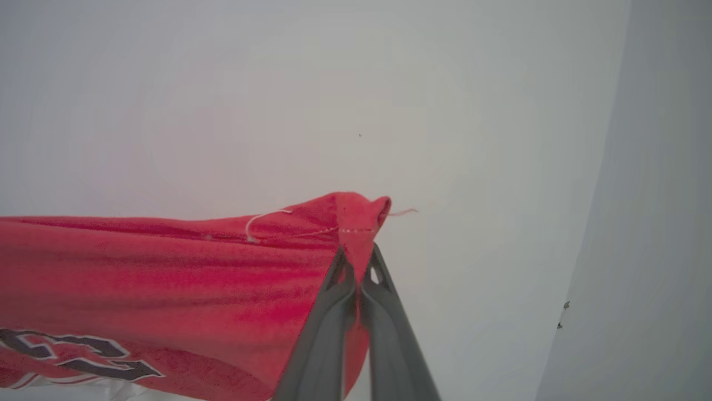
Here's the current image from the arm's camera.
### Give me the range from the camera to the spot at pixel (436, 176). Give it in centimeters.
about 40.5 centimeters

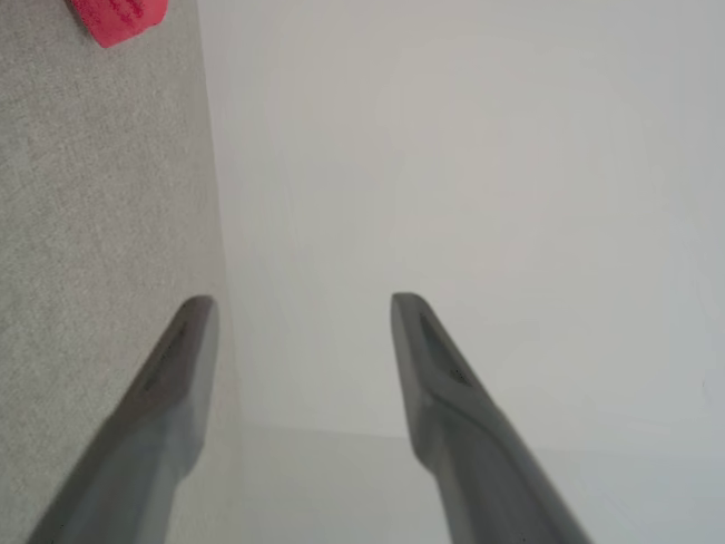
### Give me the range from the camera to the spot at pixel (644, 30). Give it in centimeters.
about 50.8 centimeters

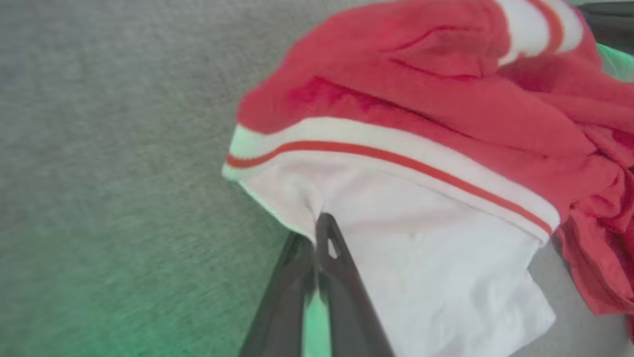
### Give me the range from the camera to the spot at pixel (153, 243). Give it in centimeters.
about 9.2 centimeters

